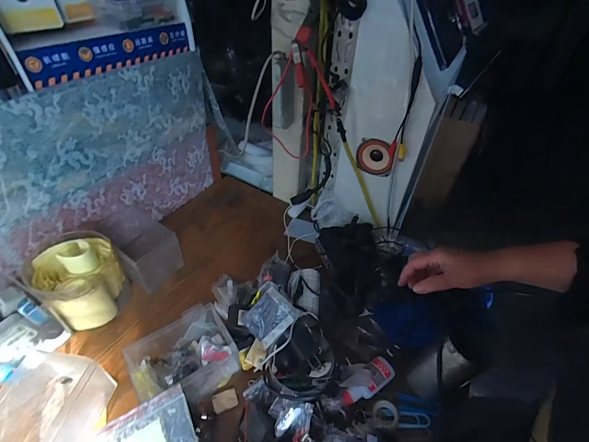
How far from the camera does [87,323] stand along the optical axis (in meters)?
0.524

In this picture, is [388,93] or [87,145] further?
[388,93]

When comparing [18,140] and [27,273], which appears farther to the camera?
[27,273]

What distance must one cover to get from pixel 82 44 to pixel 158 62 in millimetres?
132

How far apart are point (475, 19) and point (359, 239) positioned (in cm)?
121.3

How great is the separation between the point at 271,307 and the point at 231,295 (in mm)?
121

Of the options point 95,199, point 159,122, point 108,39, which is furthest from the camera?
point 159,122

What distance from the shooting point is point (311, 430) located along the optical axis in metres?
0.389

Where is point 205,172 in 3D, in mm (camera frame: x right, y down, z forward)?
(-233, -128, 806)

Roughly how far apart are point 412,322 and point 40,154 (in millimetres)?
641

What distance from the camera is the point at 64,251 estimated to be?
1.747ft

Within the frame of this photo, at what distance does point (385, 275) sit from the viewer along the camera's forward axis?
0.514 meters

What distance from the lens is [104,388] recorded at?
46.5 cm

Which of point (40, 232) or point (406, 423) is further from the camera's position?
point (40, 232)

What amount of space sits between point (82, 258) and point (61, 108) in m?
0.238

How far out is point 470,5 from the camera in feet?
3.845

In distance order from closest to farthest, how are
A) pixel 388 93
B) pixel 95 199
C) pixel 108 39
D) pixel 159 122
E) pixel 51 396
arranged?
pixel 51 396 → pixel 108 39 → pixel 95 199 → pixel 159 122 → pixel 388 93

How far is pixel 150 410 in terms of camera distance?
1.200ft

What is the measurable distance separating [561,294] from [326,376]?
31.7 centimetres

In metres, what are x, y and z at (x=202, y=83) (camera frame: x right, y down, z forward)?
(-0.207, -0.310, 0.692)

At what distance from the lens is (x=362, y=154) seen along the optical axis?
60.6 cm

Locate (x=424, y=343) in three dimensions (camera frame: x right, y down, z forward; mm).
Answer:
(203, 192, 478)

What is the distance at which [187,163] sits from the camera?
73.8 centimetres
